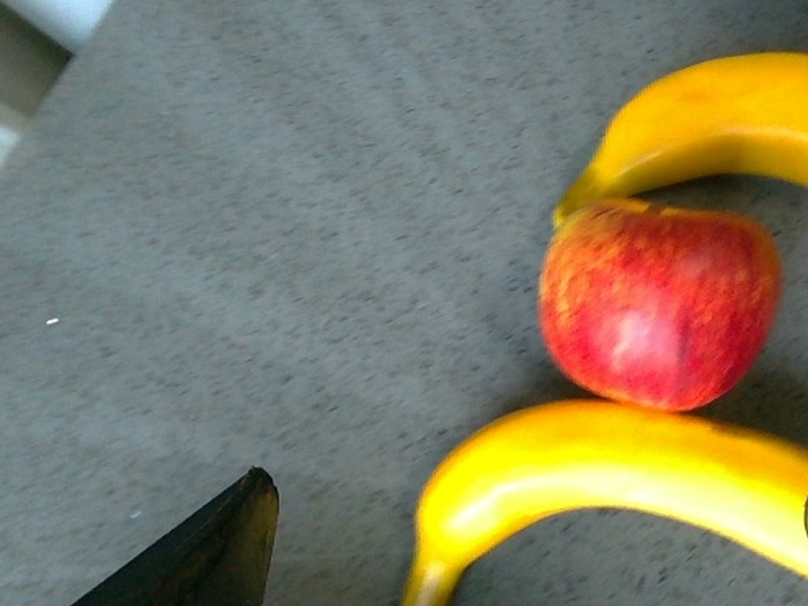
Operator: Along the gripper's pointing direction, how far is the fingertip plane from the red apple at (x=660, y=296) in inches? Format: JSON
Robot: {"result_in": 4}
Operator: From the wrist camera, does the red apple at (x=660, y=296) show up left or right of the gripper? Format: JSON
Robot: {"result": "right"}
